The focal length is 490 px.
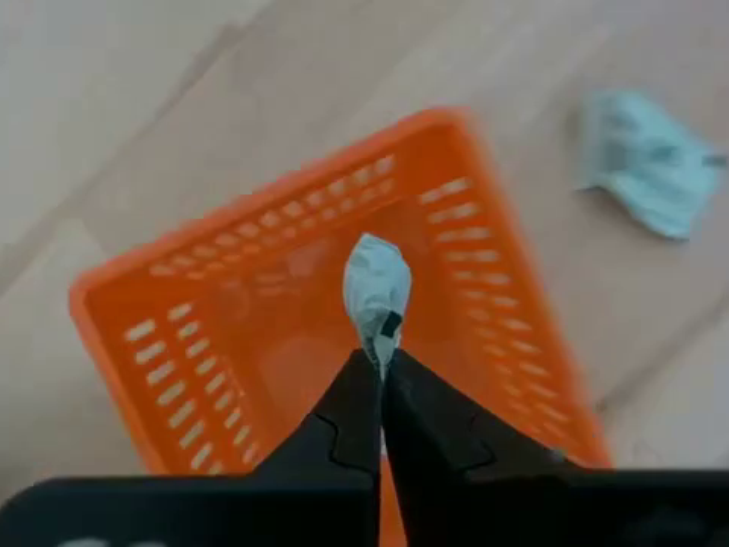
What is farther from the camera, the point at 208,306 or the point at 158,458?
the point at 208,306

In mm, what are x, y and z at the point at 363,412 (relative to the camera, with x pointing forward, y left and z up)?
(75, 0, -21)

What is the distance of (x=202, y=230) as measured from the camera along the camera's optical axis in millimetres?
124

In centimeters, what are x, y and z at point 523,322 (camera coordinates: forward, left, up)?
(13.7, -4.3, -1.3)

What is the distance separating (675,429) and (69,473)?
9.18 inches

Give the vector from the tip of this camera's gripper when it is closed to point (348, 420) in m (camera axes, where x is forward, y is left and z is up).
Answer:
(-0.038, 0.004, -0.001)

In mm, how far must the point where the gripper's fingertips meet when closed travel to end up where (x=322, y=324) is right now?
70

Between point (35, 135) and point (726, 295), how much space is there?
25.6cm

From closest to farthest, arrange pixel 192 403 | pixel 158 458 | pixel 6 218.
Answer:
pixel 158 458 < pixel 192 403 < pixel 6 218

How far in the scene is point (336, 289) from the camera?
17.7 centimetres

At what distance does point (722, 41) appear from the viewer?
0.175 metres

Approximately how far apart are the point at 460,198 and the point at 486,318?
4.5 cm

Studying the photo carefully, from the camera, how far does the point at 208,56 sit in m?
0.169

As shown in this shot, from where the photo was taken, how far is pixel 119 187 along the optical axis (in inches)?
6.82

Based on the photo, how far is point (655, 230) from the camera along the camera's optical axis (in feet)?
0.577

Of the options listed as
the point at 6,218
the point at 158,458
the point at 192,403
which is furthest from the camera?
the point at 6,218

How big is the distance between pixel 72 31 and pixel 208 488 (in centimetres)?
19.1

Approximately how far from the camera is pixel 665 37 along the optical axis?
0.174 m

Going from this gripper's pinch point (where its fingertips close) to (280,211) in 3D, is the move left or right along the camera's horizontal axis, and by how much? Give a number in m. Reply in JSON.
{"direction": "left", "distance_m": 0.026}

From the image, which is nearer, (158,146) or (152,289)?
(152,289)

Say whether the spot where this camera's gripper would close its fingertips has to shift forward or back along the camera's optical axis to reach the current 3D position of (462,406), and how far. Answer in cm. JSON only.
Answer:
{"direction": "back", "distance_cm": 3.2}

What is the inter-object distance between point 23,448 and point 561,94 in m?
0.241

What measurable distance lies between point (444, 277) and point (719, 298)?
3.93 inches

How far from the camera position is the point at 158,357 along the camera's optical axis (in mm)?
144

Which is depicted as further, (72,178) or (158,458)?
(72,178)

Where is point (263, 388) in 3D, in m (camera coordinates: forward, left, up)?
(0.180, 0.038, -0.043)

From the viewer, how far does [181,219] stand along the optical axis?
0.175 metres
